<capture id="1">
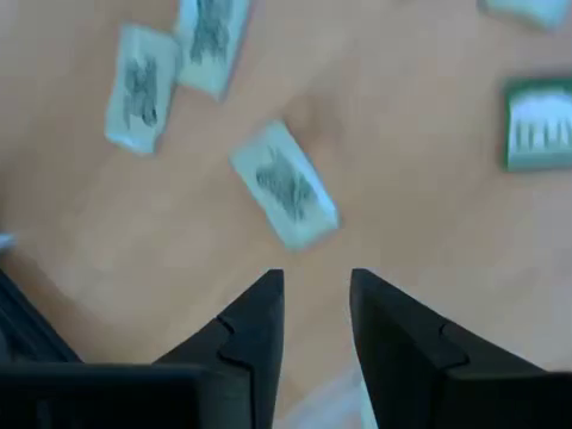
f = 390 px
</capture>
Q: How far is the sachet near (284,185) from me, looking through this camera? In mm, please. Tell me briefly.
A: Roughly 204 mm from the viewpoint.
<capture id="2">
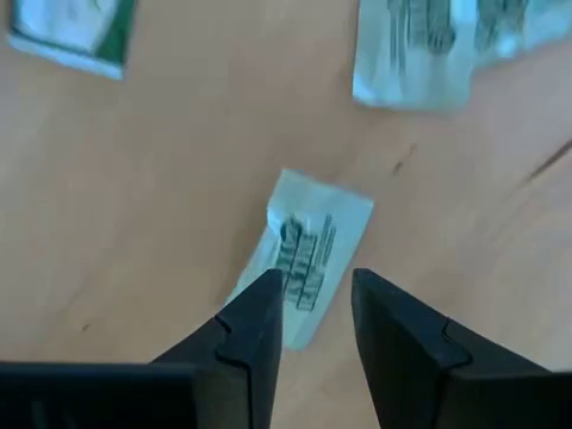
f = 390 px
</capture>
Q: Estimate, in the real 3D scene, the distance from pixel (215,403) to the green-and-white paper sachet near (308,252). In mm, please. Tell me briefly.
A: Approximately 101 mm.
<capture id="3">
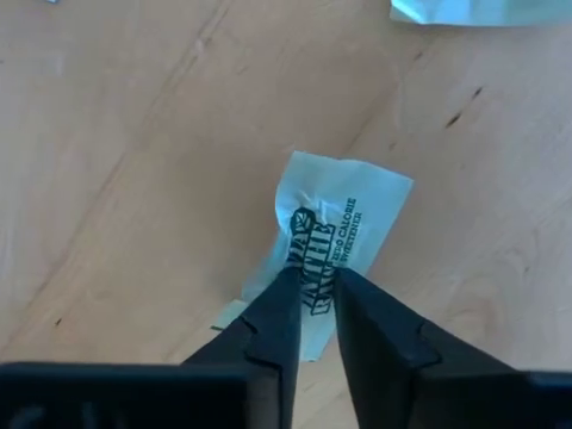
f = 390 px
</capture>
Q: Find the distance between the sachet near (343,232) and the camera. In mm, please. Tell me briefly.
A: 93 mm, roughly.
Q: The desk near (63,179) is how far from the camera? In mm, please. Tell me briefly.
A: Close to 102 mm.
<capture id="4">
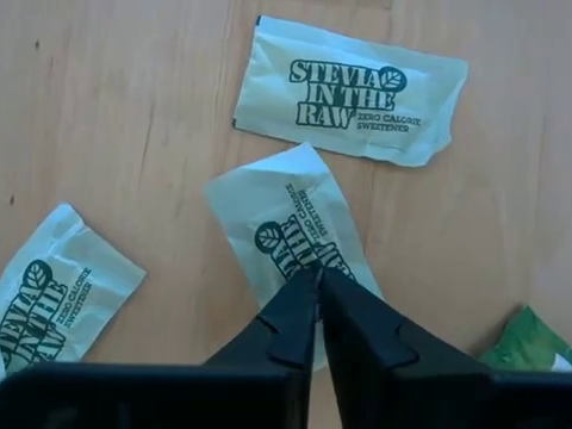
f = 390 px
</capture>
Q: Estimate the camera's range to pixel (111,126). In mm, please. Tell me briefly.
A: Close to 109 mm.
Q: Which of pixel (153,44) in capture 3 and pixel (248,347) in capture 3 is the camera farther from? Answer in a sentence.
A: I think pixel (153,44) in capture 3.
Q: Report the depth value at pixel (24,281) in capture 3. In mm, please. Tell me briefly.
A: Approximately 115 mm.
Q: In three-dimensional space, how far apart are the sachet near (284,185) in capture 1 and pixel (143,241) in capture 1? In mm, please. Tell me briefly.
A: Around 91 mm.
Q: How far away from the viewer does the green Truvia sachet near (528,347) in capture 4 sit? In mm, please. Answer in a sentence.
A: That's 109 mm.
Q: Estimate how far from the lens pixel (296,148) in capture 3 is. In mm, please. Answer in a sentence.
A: I'd estimate 91 mm.
